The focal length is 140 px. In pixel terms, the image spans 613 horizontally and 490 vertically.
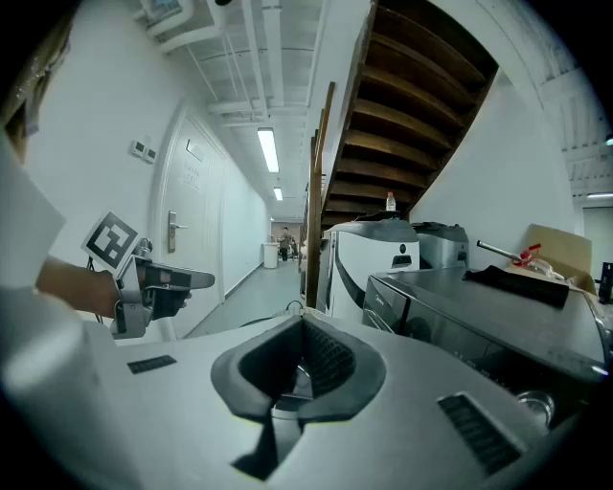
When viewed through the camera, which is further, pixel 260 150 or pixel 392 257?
pixel 260 150

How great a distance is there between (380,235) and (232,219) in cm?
219.2

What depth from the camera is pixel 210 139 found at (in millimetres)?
1292

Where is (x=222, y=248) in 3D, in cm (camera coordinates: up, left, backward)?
(-8.7, 115.9, -188.6)

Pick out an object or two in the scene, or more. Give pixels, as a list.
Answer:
- machine [461,320]

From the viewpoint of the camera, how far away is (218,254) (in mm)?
1804

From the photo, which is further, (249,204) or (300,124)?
(249,204)

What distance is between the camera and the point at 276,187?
12.092 feet

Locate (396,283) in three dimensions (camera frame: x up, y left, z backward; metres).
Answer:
(-0.110, -0.240, -0.337)

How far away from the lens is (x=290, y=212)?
4.060 m

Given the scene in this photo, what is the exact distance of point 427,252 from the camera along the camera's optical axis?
0.960 metres

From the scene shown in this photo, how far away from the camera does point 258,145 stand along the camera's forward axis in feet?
7.346

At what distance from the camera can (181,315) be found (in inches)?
38.80

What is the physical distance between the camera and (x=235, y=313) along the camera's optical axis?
1.577 metres

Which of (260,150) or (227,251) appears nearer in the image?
(227,251)

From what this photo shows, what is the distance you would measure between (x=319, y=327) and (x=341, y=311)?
83.4 centimetres

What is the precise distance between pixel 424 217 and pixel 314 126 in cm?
192.2

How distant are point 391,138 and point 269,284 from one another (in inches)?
111.36
